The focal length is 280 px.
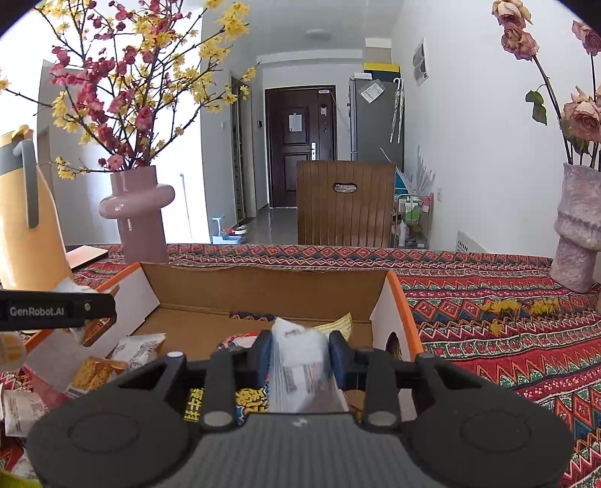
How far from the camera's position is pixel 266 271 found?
0.31 m

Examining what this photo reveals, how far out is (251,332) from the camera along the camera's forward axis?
30.8cm

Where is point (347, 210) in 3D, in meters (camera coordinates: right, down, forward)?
(0.179, -0.236, 1.061)

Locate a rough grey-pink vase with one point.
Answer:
(579, 233)

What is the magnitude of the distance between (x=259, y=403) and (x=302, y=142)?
185.36 inches

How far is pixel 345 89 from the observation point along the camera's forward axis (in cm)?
364.4

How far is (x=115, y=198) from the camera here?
39.3 centimetres

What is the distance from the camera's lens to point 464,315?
31.6 centimetres

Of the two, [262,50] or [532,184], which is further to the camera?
[262,50]

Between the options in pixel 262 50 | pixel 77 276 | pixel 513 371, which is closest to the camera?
pixel 513 371

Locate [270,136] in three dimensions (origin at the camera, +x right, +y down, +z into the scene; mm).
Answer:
(-517, -2264, 4315)

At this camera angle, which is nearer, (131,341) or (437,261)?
(131,341)

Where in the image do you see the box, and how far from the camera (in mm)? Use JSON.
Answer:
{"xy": [263, 289], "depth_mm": 321}

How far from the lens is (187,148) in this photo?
7.982 ft

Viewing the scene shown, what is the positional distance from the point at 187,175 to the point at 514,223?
8.958 feet

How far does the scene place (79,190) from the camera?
270.5 centimetres

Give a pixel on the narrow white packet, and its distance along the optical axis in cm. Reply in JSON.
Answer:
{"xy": [301, 360], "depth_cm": 11.0}

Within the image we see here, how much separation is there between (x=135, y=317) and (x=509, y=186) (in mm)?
1164

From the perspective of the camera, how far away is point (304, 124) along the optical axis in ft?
13.78

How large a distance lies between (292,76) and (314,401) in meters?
4.68
